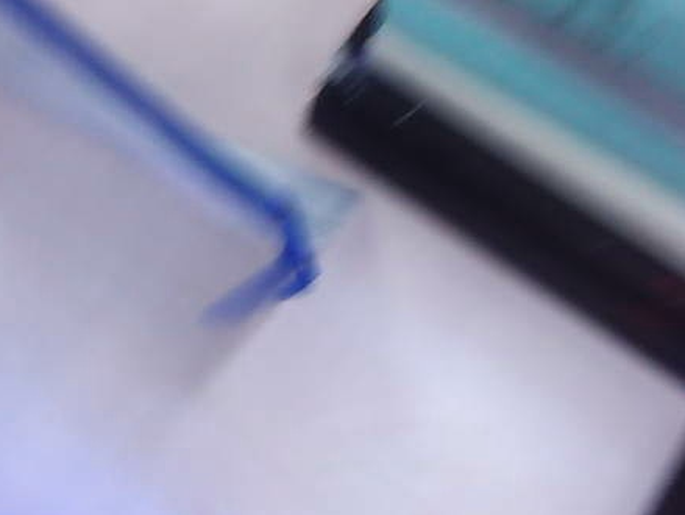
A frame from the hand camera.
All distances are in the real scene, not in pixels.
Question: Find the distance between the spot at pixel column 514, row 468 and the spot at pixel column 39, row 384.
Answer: 0.273 metres

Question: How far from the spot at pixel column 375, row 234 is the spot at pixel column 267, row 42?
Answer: 0.153 metres

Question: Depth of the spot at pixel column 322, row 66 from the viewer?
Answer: 0.477 metres

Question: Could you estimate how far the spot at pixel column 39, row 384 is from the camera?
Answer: 0.396 metres

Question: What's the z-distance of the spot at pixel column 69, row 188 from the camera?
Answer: 0.439 metres

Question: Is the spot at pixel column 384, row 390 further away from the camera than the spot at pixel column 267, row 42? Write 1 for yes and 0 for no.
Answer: 0

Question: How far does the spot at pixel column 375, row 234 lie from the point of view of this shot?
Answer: 0.438 metres

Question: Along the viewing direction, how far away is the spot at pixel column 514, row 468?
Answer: 0.396 metres

